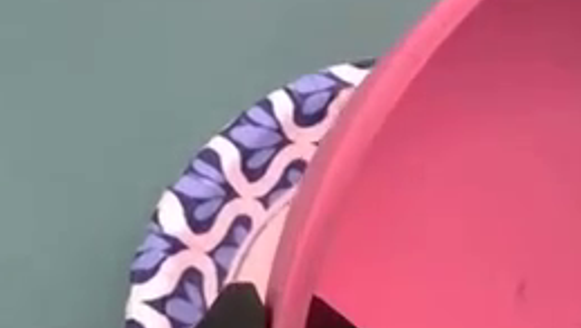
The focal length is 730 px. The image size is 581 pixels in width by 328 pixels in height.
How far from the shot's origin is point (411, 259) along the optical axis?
0.413ft

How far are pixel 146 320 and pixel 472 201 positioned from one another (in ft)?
0.404

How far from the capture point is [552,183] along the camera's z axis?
13.6 cm

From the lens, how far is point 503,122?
0.128m

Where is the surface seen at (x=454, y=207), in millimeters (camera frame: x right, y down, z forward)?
(27, 8, 128)

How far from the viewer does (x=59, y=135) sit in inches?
11.68

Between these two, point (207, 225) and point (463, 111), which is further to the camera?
point (207, 225)

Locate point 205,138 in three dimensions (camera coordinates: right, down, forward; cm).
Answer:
(-3.6, -1.1, 30.1)

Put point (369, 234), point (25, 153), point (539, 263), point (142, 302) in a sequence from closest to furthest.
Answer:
point (369, 234)
point (539, 263)
point (142, 302)
point (25, 153)

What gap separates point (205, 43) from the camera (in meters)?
0.320

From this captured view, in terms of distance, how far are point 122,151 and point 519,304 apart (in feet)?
0.638

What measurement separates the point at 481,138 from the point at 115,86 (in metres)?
0.212

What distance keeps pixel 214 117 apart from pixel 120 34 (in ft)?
0.195

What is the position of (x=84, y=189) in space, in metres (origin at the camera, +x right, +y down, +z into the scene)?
(-0.084, 0.010, 0.288)

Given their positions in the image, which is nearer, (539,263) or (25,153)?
(539,263)

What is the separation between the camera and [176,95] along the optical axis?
1.014 feet

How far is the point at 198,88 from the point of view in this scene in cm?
31.1

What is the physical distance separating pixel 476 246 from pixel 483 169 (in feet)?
0.045

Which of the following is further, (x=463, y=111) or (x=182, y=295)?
(x=182, y=295)

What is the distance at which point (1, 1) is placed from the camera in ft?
1.058

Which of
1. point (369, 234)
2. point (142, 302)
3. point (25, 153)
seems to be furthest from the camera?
point (25, 153)

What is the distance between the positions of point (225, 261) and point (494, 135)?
0.131 metres

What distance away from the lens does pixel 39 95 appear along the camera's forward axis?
0.997ft
